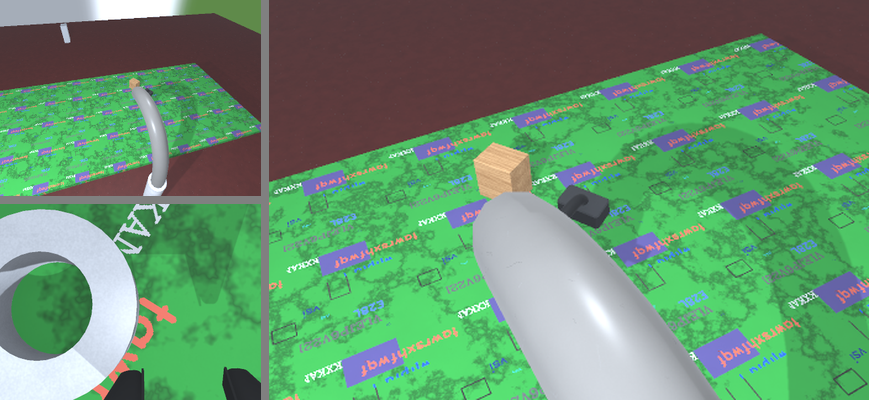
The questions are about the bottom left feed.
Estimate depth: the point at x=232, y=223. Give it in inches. about 4.6 inches
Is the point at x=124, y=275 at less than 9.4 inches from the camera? yep
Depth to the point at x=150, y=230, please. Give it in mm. about 118 millimetres
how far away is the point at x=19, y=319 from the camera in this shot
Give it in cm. about 12.0 centimetres
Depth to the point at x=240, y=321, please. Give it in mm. about 114 millimetres
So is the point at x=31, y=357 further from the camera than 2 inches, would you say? yep
